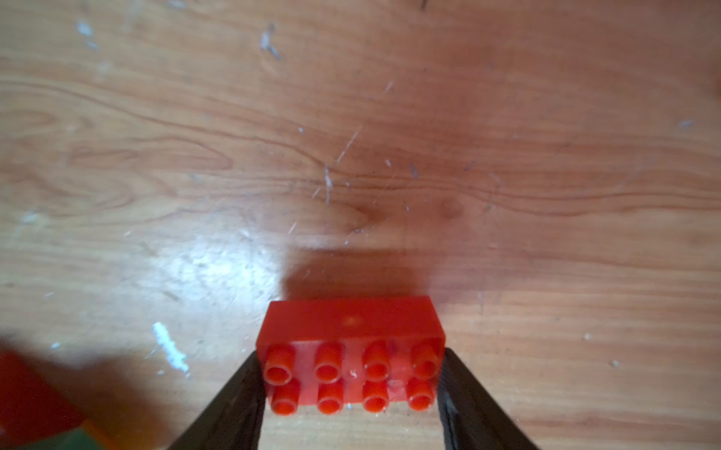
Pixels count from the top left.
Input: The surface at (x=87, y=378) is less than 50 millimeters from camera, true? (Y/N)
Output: N
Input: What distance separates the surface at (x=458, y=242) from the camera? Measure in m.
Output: 0.102
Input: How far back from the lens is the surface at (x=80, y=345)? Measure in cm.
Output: 11.5
